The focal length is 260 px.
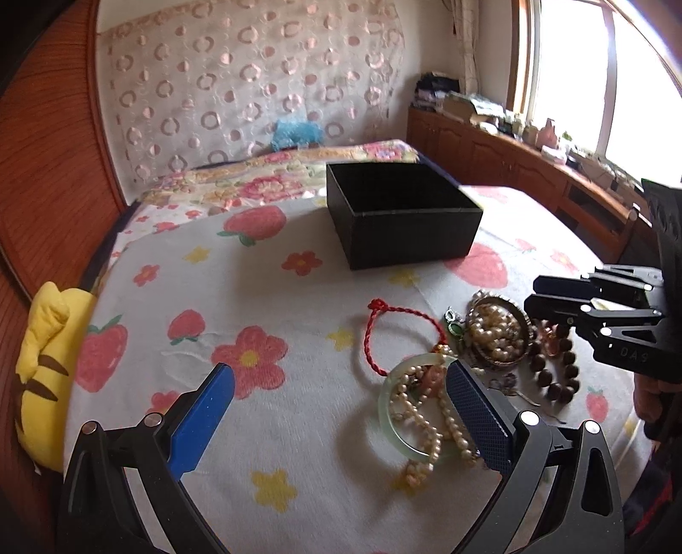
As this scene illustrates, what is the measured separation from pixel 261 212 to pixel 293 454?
270 millimetres

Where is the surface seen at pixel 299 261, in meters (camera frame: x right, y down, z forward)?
(-0.038, -0.026, 0.240)

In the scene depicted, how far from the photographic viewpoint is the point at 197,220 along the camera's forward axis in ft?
0.983

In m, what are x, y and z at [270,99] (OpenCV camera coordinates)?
(-0.518, -1.402, 1.512)

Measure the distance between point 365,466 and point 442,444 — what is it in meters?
0.048

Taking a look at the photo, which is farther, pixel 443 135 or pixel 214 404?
pixel 443 135

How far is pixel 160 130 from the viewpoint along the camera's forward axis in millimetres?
1319

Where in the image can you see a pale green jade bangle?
(411, 409)

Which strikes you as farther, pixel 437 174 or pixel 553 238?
pixel 553 238

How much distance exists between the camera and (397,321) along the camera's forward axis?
19.3 cm

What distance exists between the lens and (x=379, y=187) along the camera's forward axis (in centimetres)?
30.0

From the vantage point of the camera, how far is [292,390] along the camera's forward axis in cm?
15.4

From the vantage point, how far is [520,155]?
1.047 metres

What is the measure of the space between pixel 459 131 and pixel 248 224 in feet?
5.817

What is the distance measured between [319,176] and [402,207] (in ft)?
2.834

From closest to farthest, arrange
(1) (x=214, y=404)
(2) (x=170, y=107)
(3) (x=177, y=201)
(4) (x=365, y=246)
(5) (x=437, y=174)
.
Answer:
1. (1) (x=214, y=404)
2. (4) (x=365, y=246)
3. (5) (x=437, y=174)
4. (3) (x=177, y=201)
5. (2) (x=170, y=107)

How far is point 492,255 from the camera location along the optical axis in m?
0.254

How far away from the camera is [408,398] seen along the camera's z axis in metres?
0.148
